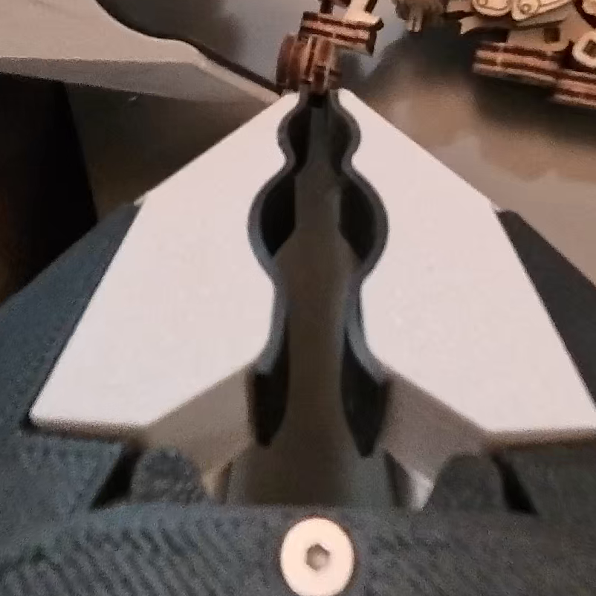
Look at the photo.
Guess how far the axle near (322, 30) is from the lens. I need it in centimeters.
12.9 centimeters
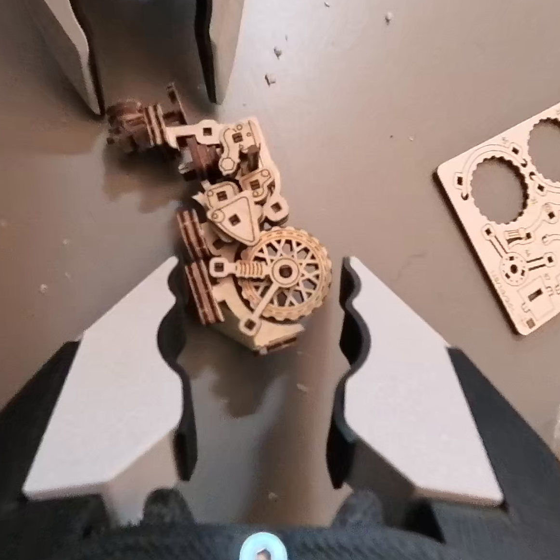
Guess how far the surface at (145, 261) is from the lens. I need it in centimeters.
15.1 centimeters
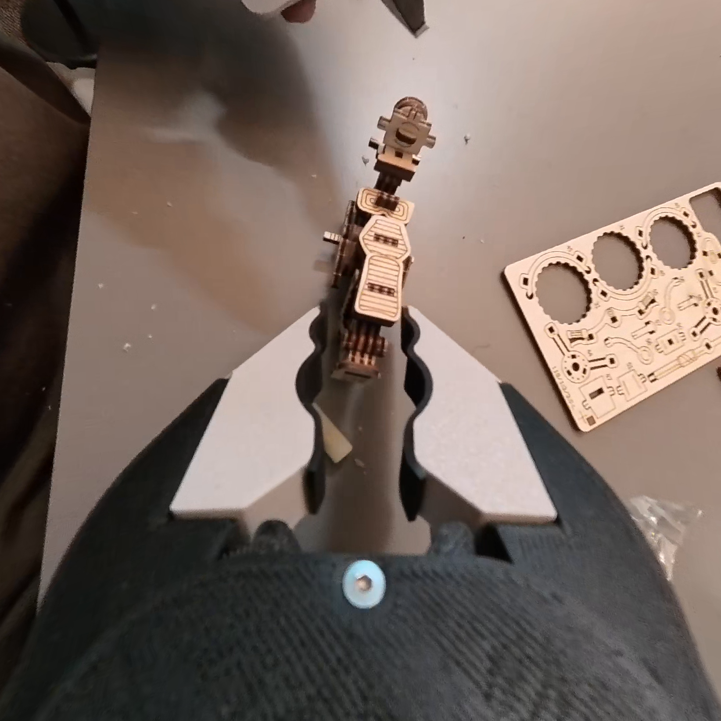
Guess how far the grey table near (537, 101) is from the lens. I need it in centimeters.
19.6 centimeters
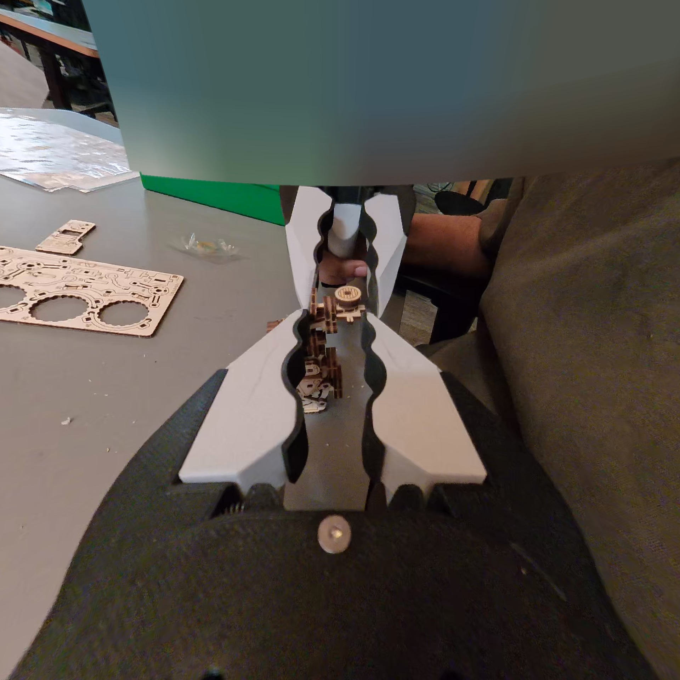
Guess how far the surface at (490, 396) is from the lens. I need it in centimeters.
20.9 centimeters
